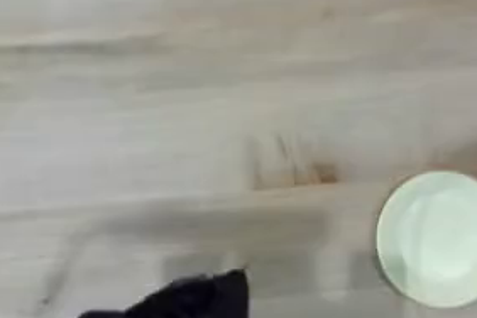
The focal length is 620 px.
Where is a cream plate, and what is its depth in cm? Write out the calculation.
Location: (442, 239)
Endpoints: (443, 171), (443, 307)
Size in the image = 307 - 171 = 136 px
True size ~ 11.5 cm
Distance = focal length * true size / size in the image = 620 * 11.5 / 136 = 52.4 cm
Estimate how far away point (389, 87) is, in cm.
52.6
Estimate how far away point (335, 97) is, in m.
0.52
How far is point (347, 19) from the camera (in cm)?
52.6
